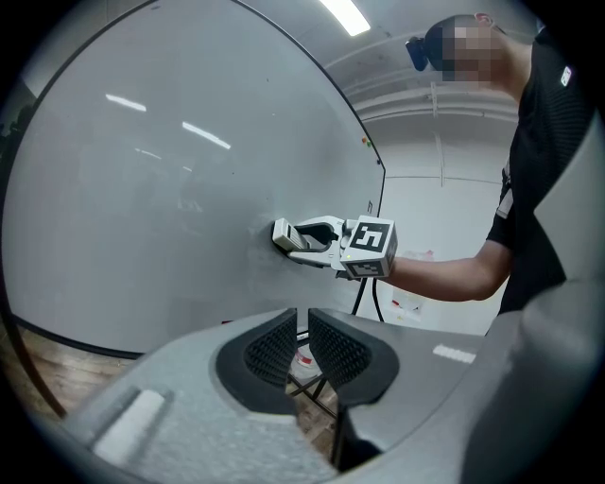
Input: Is the eraser at pixel (283, 234) further back in the scene than the point at (280, 257)? Format: JSON
Output: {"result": false}
Input: distance camera the point at (354, 135)
(in inches) Format: JSON
Output: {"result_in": 19.5}
Input: Give me the depth of the point at (285, 131). (in inches) Format: JSON
Output: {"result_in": 11.2}
Input: which of the point at (391, 165) and the point at (372, 163) does the camera see from farther away
Format: JSON
Output: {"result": "point at (391, 165)"}
Input: distance from the eraser at pixel (283, 234) to the point at (372, 163)? (in inches) Format: JSON
Output: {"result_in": 26.7}
Input: Quick one: depth of the point at (333, 110)? (in inches) Format: JSON
Output: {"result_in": 15.1}
Input: Along the viewing direction, how far away is the point at (305, 224)? (in inches) Format: JSON
Output: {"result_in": 12.2}
